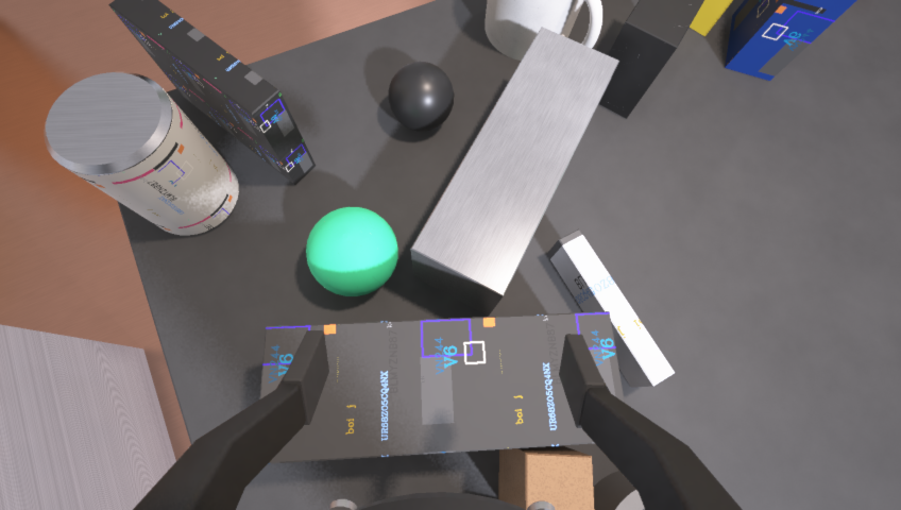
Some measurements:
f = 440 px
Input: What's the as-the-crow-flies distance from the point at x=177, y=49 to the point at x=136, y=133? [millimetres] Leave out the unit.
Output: 74
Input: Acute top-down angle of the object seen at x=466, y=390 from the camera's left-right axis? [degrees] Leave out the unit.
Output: 3
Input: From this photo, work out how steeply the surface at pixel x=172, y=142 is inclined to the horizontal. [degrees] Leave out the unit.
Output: 90
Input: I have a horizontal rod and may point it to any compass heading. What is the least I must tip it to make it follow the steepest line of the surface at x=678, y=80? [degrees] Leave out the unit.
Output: 0
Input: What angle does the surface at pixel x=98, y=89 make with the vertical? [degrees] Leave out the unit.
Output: 90
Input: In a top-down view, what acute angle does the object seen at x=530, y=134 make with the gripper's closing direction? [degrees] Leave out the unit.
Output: 63
